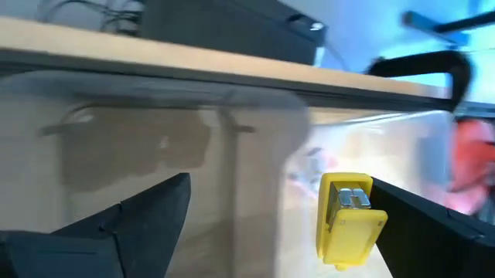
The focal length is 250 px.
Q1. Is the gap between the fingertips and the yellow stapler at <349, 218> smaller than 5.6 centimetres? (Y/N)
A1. Y

